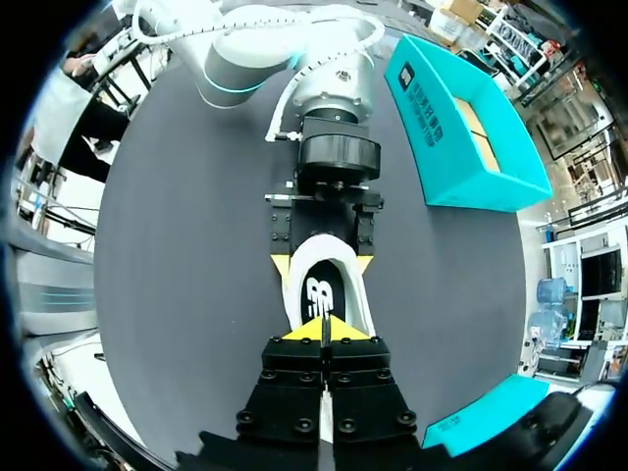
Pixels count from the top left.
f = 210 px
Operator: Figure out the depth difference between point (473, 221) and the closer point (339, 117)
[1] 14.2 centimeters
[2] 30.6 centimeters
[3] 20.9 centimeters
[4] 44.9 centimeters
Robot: [1] 14.2 centimeters
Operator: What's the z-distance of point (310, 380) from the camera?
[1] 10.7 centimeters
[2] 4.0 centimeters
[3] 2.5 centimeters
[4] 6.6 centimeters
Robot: [4] 6.6 centimeters
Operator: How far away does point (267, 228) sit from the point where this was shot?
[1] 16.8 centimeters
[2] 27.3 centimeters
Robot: [2] 27.3 centimeters
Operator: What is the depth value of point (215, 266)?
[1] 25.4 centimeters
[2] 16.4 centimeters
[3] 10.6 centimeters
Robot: [1] 25.4 centimeters
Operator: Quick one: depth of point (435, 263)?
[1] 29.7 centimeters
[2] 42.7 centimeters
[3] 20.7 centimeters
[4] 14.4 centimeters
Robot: [1] 29.7 centimeters
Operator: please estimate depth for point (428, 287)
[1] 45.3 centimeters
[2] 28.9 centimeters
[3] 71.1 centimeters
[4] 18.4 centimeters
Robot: [2] 28.9 centimeters
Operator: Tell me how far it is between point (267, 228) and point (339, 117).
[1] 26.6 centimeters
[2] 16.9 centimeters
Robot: [2] 16.9 centimeters
